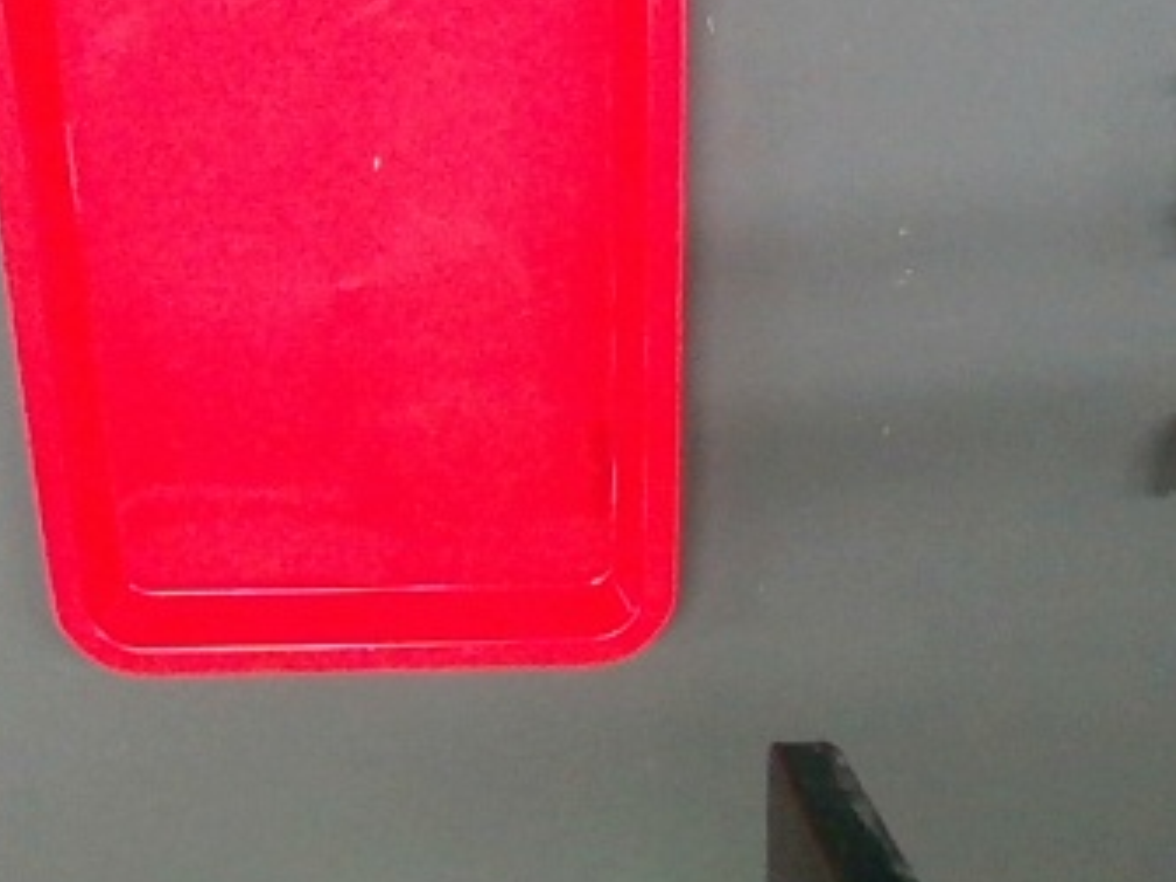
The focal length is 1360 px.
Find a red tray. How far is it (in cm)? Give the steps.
Position in the image: (337, 117)
Edges: (7, 271), (679, 251)
Apparent span = √((679 - 7)² + (271 - 251)²) = 672 px
Physical span ≈ 26.7 cm
Distance = focal length · physical span / apparent span = 1360 · 26.7 / 672 = 54.0 cm
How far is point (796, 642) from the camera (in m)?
0.61
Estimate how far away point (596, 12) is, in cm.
52.5
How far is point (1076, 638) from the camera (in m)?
0.61
